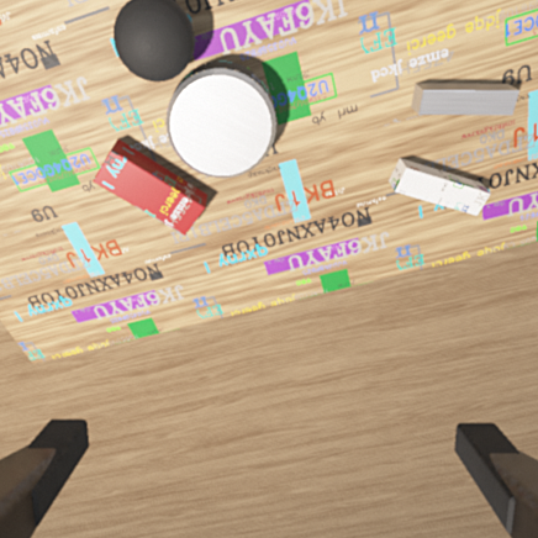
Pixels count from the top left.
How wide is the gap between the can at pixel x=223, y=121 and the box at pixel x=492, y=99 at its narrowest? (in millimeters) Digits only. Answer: 112
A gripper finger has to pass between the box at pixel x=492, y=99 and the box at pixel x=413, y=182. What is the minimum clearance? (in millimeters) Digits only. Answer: 44
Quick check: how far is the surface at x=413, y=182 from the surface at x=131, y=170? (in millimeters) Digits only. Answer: 236
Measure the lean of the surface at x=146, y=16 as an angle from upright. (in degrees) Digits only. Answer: 52
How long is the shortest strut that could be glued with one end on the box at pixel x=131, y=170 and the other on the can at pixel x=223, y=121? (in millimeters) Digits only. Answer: 25
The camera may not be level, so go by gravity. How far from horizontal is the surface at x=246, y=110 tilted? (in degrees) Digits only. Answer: 0
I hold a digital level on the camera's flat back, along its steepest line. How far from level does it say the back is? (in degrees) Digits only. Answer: 34
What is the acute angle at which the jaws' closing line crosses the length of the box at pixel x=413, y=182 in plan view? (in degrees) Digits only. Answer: 18
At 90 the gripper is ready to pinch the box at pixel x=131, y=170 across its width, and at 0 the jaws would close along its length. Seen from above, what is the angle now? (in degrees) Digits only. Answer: 37
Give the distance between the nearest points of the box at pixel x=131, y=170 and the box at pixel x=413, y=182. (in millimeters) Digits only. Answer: 163
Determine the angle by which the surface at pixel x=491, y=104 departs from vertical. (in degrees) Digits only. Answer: 90
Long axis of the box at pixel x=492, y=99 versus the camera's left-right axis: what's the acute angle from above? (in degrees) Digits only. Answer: 1
